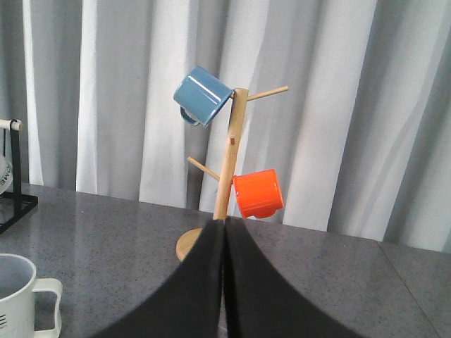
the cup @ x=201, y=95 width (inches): 2.7
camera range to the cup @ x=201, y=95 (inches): 19.7
